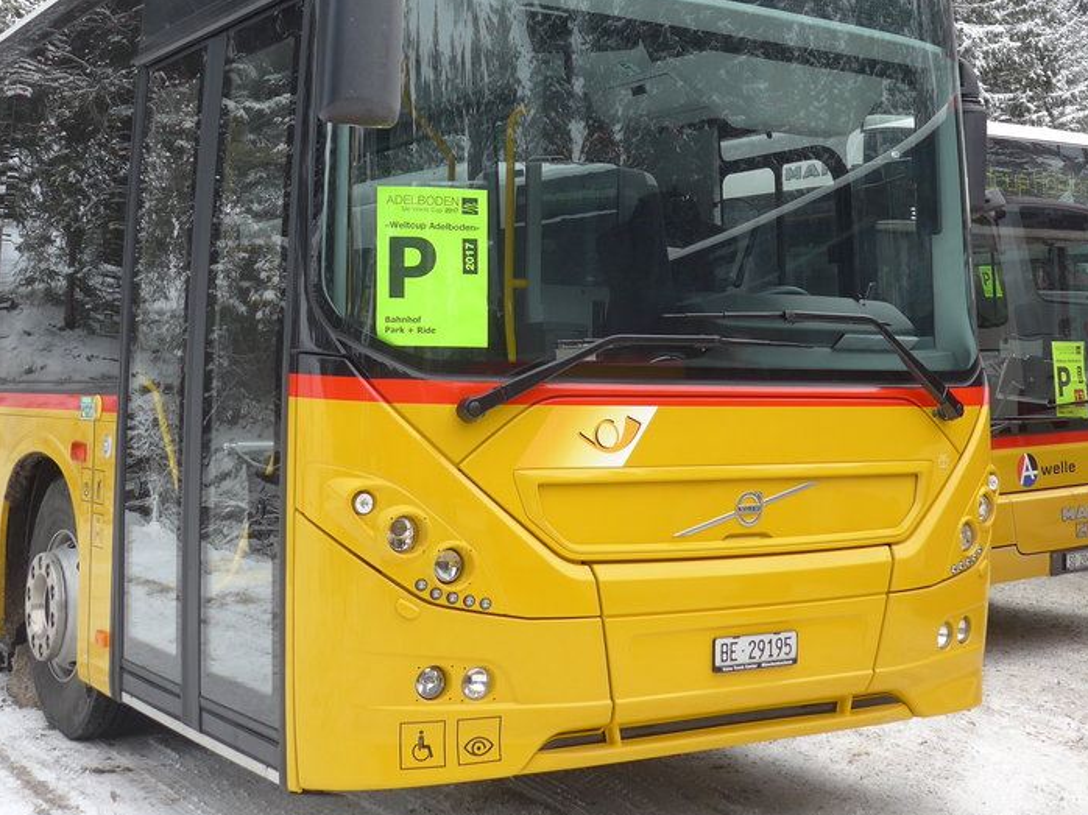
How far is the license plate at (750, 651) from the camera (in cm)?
438.6
